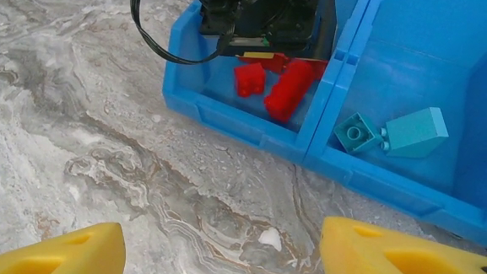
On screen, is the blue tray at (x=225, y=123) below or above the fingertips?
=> above
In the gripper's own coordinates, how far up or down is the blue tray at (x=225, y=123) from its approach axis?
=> down by 3.0 inches
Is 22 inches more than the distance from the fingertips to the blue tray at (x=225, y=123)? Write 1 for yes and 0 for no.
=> 1
